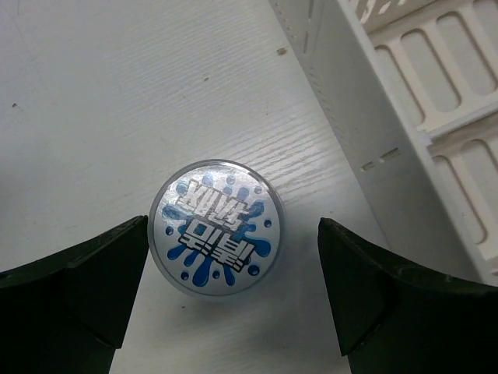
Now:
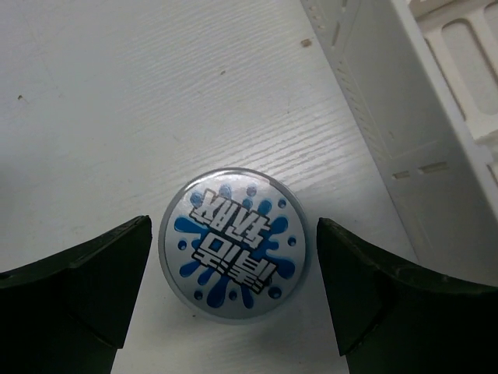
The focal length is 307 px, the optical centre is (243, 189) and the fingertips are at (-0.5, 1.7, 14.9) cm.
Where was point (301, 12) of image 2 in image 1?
[276, 23]
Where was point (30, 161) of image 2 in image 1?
[24, 166]
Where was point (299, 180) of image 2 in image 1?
[278, 176]
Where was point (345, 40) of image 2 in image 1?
[313, 47]
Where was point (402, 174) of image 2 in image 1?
[368, 165]
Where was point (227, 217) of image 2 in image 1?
[209, 204]
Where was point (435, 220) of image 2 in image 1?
[397, 204]
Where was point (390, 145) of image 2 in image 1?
[356, 140]
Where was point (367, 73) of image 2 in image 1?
[333, 76]
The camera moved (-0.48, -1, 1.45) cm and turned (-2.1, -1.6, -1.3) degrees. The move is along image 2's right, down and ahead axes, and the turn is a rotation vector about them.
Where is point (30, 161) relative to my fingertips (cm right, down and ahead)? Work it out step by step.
Match in image 1: (24, 166)
Lens distortion: small
Without the rotation = (24, 166) rotated by (2.1, 1.6, 1.3) degrees = (37, 150)
Shift in y = 150 - 161 = -11 px
Pixels from centre = 150 - 189 = -39 px
Depth = (focal length * move down - pixels from centre * move ahead) / shift = (307 * (-1) - (-39) * 1.45) / (-11) = (-307 - (-56.55)) / (-11) = -250.45 / (-11) = 22.8 cm
Right of the camera ~ -16.1 cm
Down from the camera ~ -2.1 cm
From the fingertips = (right, down, depth) - fingertips = (-16.1, -2.1, 22.8) - (-0.5, 1.7, 14.9) = (-15.6, -3.8, 7.9) cm
If I closed now, would that point be between the fingertips? no
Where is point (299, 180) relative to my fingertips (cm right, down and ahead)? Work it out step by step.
Match in image 1: (278, 176)
Lens distortion: small
Without the rotation = (278, 176) rotated by (2.1, 1.6, 1.3) degrees = (287, 166)
Shift in y = 166 - 180 = -14 px
Pixels from centre = 166 - 189 = -23 px
Depth = (focal length * move down - pixels from centre * move ahead) / shift = (307 * (-1) - (-23) * 1.45) / (-14) = (-307 - (-33.35)) / (-14) = -273.65 / (-14) = 19.5 cm
Right of the camera = (x - centre x) * depth / focal length = (299 - 243) * 19.5 / 307 = 3.6 cm
Down from the camera = (y - centre y) * depth / focal length = (180 - 189) * 19.5 / 307 = -0.6 cm
From the fingertips = (right, down, depth) - fingertips = (3.6, -0.6, 19.5) - (-0.5, 1.7, 14.9) = (4.1, -2.3, 4.6) cm
If I closed now, would that point be between the fingertips? no
